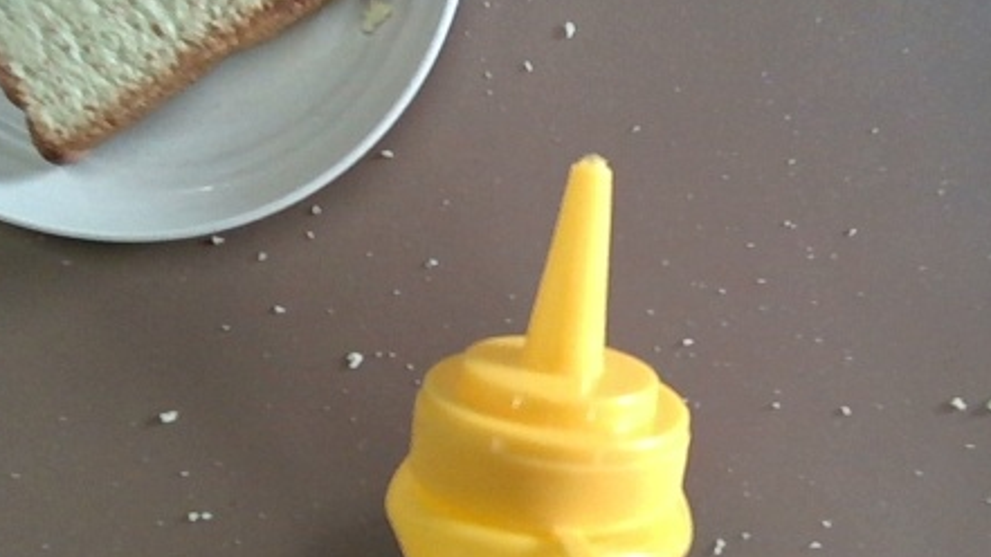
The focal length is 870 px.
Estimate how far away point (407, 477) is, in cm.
11.7
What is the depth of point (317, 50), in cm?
27.0
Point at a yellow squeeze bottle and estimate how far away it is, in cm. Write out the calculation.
Pixel: (540, 517)
Endpoints: (396, 535), (687, 507)
Size in pixels = √((687 - 396)² + (535 - 507)²) = 292 px
Physical size ≈ 3.8 cm
Distance from the camera = focal length · physical size / size in pixels = 870 · 3.8 / 292 = 11.3 cm
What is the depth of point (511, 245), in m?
0.297
